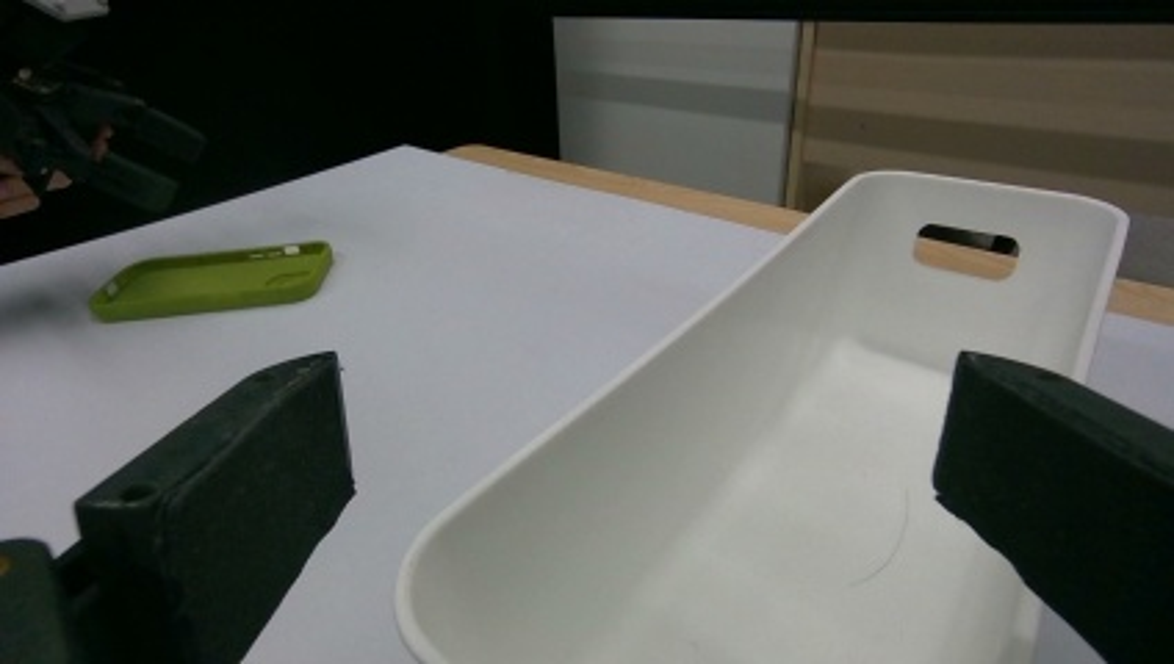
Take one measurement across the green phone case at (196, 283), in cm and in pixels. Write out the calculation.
Actual span ~ 15.7 cm
Edge pixels: (94, 294), (328, 269)
Apparent span = sqrt((328 - 94)**2 + (294 - 269)**2) = 235 px
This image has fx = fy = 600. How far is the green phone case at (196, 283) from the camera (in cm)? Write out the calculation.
Distance from the camera = focal length * actual span / apparent span = 600 * 15.7 / 235 = 40.1 cm
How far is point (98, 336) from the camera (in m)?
0.386
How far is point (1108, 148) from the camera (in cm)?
111.7
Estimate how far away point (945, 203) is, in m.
0.260
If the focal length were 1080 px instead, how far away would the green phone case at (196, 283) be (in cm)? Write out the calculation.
Distance from the camera = focal length * actual span / apparent span = 1080 * 15.7 / 235 = 72.2 cm
